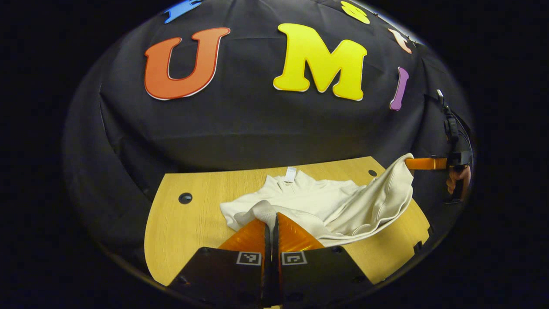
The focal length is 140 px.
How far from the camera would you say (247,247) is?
0.076m

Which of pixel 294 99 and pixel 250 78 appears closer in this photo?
pixel 250 78

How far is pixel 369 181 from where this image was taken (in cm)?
51.4

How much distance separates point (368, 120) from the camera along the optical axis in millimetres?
492

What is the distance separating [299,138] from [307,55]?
33.0 cm

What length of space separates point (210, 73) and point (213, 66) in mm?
26

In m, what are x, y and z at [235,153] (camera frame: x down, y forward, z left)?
(-0.004, 0.489, 0.142)

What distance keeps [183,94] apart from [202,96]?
0.215 feet

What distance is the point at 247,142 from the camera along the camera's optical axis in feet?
1.539

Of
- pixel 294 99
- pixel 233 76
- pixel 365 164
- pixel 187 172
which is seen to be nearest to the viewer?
pixel 233 76

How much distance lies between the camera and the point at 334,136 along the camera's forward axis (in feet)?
1.710

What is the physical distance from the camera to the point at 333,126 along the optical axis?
0.489m

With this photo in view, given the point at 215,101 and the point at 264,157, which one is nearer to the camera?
the point at 215,101

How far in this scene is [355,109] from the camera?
1.461ft

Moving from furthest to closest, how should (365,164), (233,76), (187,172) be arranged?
(365,164) → (187,172) → (233,76)

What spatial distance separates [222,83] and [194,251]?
1.729ft

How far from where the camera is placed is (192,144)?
42.8cm

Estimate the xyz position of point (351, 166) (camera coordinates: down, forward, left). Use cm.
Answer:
(6.6, 60.4, -37.7)

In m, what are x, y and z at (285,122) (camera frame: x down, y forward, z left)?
(-0.120, 0.445, -0.037)

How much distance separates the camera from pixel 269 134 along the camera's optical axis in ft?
1.525

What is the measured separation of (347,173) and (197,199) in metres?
0.610

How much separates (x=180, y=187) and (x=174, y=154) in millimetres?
143

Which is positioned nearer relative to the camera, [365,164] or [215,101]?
[215,101]
